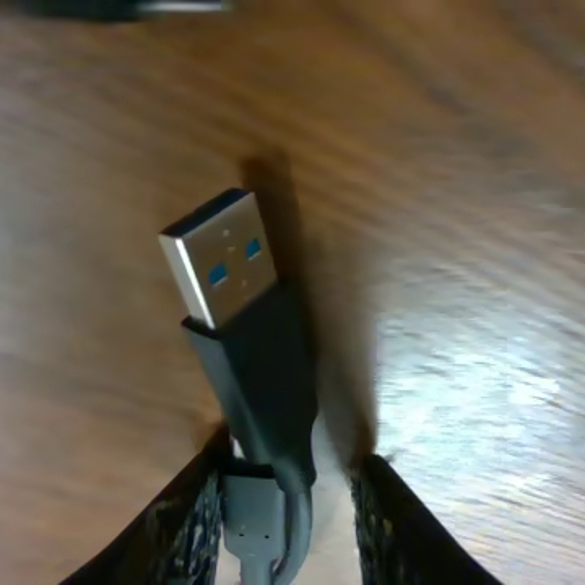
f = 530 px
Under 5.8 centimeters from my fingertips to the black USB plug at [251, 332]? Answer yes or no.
yes
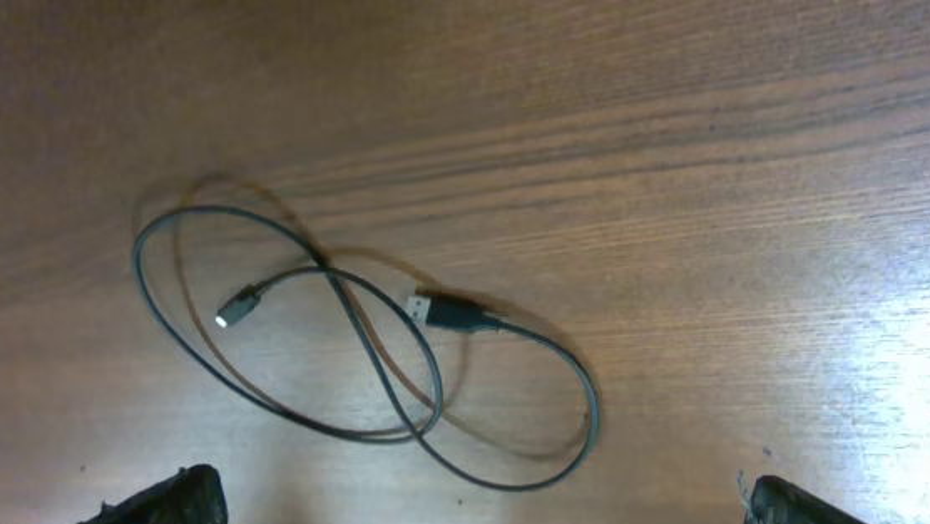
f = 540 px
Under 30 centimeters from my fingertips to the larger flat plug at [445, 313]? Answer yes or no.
yes
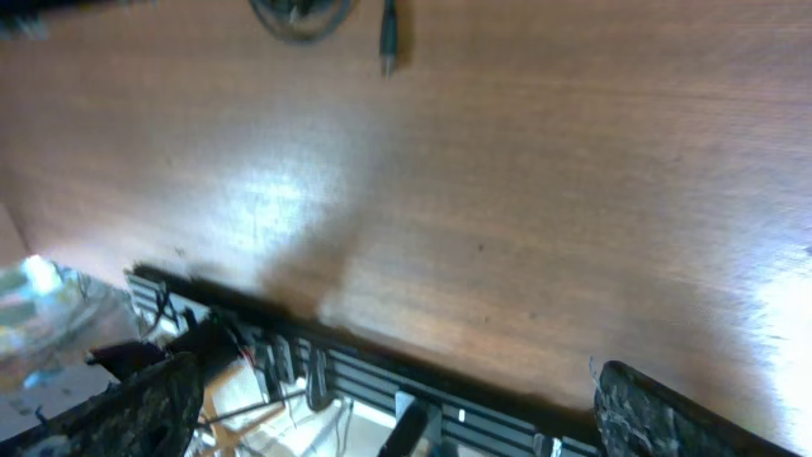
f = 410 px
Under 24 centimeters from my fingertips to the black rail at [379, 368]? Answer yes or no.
no
